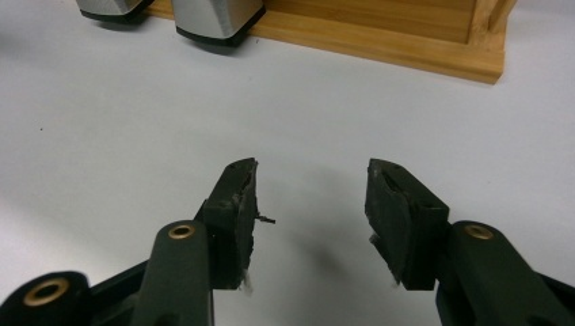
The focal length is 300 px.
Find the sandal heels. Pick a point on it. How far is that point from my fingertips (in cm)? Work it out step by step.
Where the fingertips would meet: at (310, 180), depth: about 11.2 cm
Sandal heels: at (216, 21), depth: about 18.7 cm
Ahead = object depth - fingertip depth = 18.7 - 11.2 = 7.5 cm
Right of the fingertips: about -5.4 cm
Down from the fingertips: about -9.7 cm
Straight-line distance = sqrt(ahead^2 + right^2 + down^2) = sqrt(7.5^2 + (-5.4)^2 + (-9.7)^2) = 13.4 cm
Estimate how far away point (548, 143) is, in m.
0.15
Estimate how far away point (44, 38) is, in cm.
24.6
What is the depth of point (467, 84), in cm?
17.7
